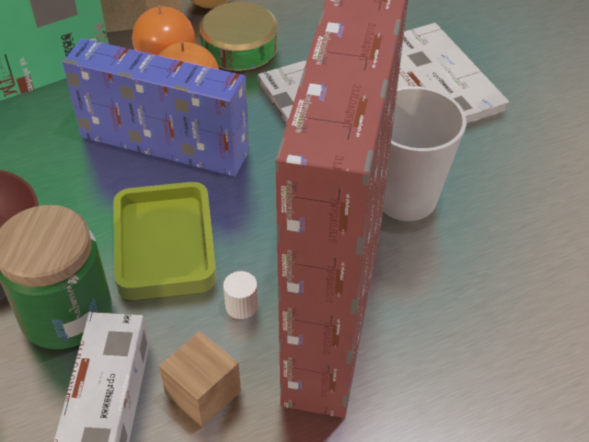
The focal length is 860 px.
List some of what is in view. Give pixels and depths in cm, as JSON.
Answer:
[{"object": "cup", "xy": [421, 167], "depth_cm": 72.6}, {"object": "box", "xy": [334, 197], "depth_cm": 47.6}]

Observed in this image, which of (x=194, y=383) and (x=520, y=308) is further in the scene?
(x=520, y=308)

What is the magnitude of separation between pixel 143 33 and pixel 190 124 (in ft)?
0.513

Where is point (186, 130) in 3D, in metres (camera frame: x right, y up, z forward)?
(-0.101, 0.085, 0.803)

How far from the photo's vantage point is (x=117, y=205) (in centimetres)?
78.1

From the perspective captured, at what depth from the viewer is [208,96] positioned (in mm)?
761

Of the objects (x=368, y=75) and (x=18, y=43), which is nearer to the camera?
(x=368, y=75)

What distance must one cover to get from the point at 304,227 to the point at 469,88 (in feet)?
1.500

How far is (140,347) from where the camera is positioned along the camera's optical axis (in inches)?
26.33

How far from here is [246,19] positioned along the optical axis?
3.071 ft

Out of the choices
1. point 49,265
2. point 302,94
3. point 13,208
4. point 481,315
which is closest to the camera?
point 302,94

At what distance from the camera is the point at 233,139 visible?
2.603ft

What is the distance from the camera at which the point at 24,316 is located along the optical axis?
2.188 feet

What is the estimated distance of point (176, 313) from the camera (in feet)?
2.377

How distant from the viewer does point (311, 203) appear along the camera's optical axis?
1.586 ft

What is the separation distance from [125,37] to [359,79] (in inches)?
20.99

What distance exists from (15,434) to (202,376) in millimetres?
151

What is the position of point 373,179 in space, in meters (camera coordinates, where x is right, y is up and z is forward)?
(0.046, 0.025, 0.507)
